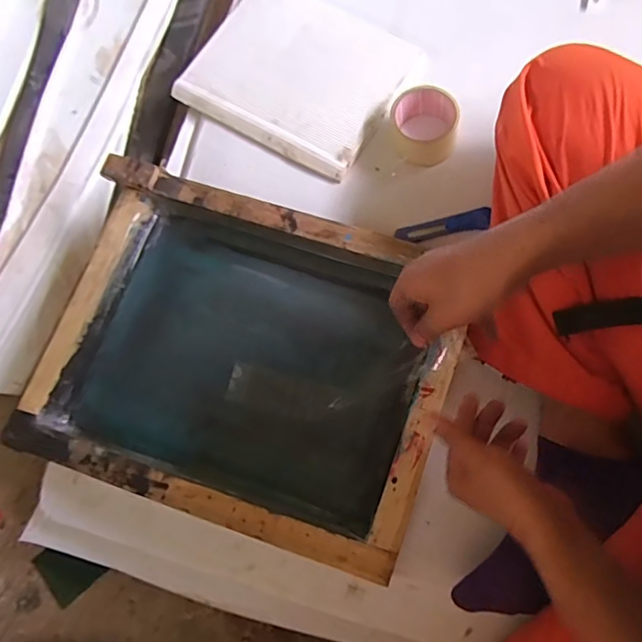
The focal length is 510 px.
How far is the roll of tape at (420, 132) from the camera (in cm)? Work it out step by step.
Edge pixels: (425, 85), (425, 168)
Physical size ~ 10.9 cm
Size in pixels = 168 - 85 = 83 px
Distance = focal length * physical size / size in pixels = 510 * 10.9 / 83 = 67.0 cm
